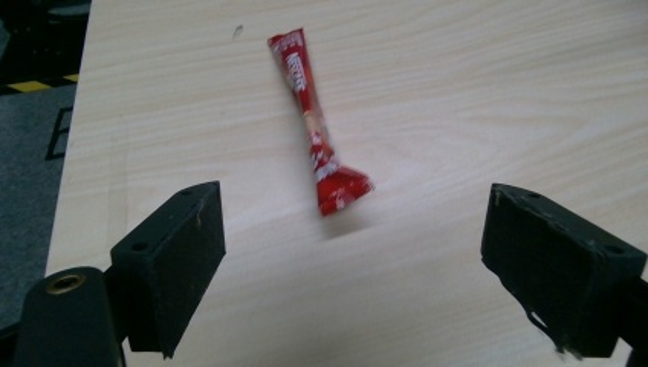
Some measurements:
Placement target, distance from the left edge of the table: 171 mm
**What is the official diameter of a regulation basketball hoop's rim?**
18 inches (about 46 cm)

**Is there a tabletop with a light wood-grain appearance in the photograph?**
Yes

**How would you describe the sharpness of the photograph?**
Slightly blurry

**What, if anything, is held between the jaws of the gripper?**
Nothing

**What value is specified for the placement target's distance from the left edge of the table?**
171 mm

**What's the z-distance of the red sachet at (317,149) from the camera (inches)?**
6.3

